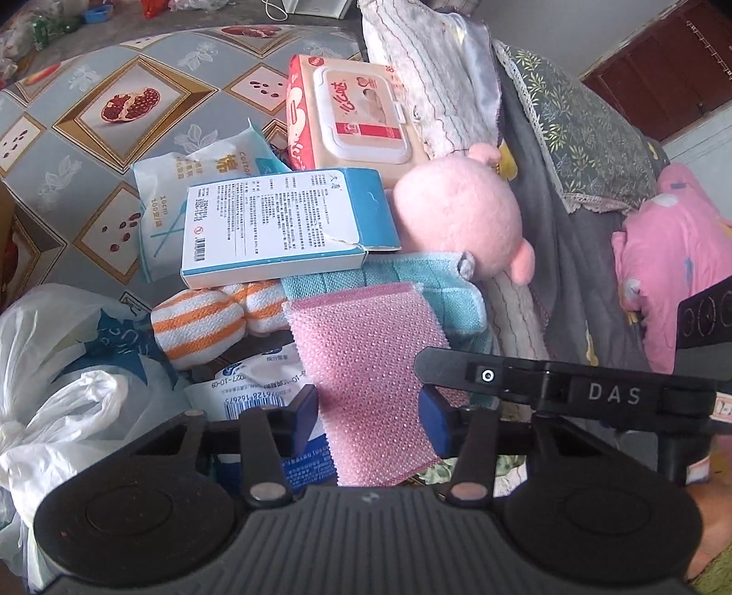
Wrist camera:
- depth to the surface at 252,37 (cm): 30
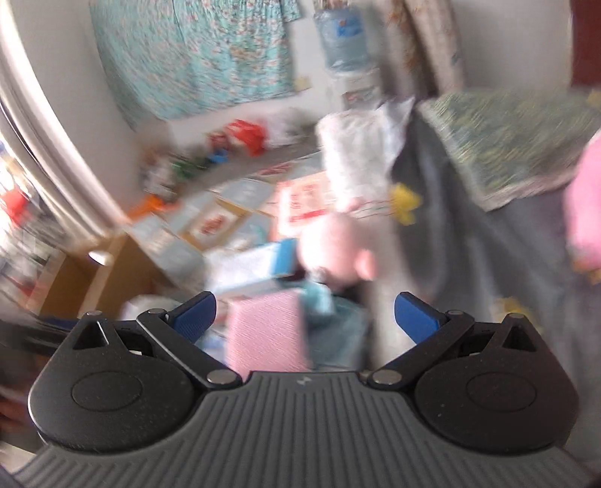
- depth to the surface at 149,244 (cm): 60
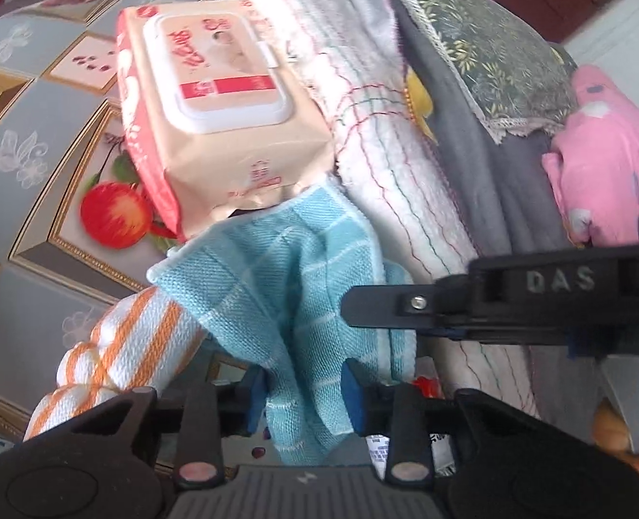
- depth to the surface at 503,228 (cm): 25
